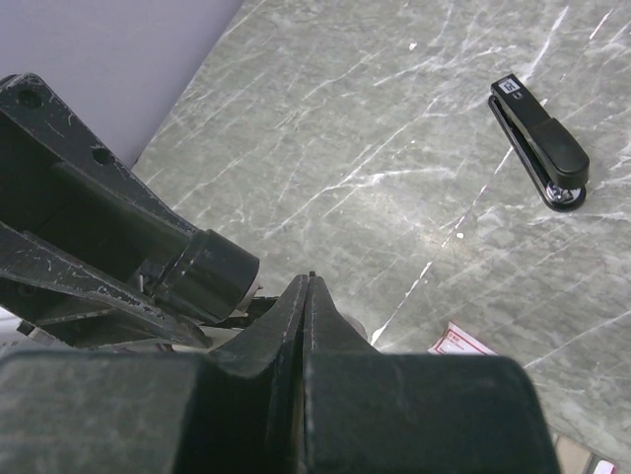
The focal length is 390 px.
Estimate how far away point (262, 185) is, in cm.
53.9
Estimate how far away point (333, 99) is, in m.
0.526
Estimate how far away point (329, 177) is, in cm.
49.8
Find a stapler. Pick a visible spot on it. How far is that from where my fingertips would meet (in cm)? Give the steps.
Where the fingertips would meet: at (308, 283), depth ≈ 14.9 cm
Stapler: at (555, 162), depth ≈ 33.2 cm
Ahead = object depth − fingertip depth = 33.2 − 14.9 = 18.3 cm
Right of the fingertips ≈ 20.6 cm
Down from the fingertips ≈ -8.1 cm
Straight-line distance = √(ahead² + right² + down²) = √(18.3² + 20.6² + (-8.1)²) = 28.7 cm
